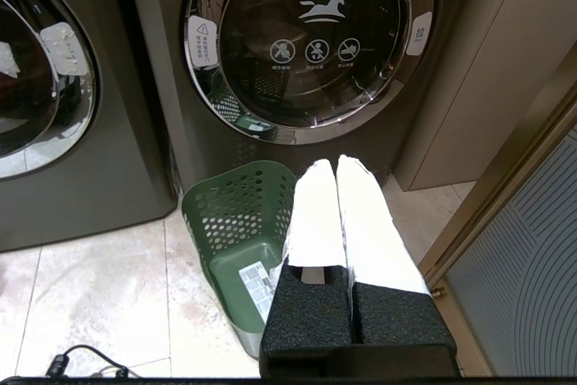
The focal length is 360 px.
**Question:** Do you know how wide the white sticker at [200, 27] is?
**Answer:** 5.1 centimetres

